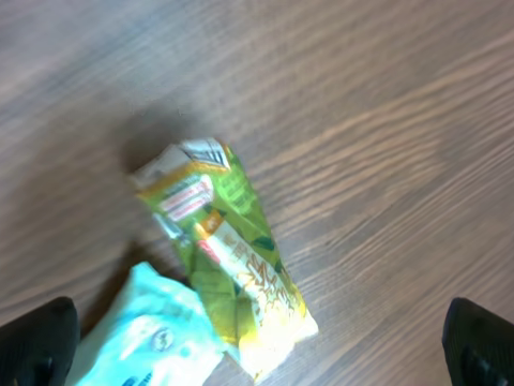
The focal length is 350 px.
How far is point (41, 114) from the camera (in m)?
0.179
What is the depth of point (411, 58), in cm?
23.7
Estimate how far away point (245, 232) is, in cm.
18.3
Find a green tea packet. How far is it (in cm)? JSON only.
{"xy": [197, 193], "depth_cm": 16.3}
